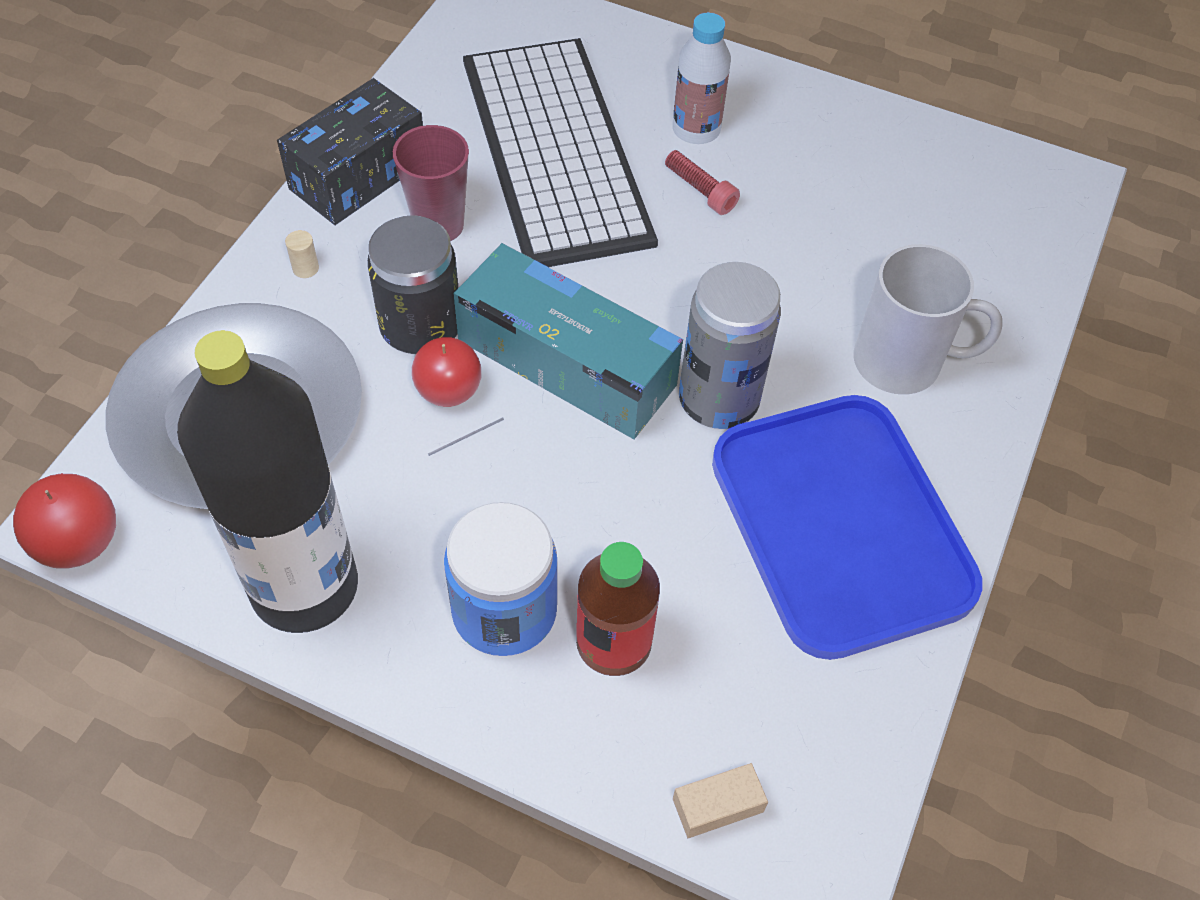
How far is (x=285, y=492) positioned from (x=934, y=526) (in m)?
0.544

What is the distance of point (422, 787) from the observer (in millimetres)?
1644

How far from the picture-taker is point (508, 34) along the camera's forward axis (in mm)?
1410

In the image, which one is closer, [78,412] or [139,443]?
[139,443]

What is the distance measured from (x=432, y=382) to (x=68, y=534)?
31.3 cm

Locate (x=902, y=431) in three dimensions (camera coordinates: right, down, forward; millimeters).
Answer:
(264, -16, 1120)

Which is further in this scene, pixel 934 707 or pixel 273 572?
pixel 934 707

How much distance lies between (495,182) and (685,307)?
0.243 m

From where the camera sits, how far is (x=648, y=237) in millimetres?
1235

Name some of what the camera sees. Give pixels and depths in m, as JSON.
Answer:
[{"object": "jar", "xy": [729, 344], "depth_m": 1.026}]

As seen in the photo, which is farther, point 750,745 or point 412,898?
point 412,898

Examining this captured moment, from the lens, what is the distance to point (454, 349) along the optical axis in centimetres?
110.3

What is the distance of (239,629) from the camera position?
3.331 feet

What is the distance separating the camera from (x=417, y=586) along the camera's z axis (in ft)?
3.414

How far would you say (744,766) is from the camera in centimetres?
94.0

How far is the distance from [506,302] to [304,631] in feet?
1.075

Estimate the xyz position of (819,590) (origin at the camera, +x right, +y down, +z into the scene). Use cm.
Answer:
(17.9, 11.5, 104.6)

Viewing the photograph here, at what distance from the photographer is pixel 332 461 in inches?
43.43
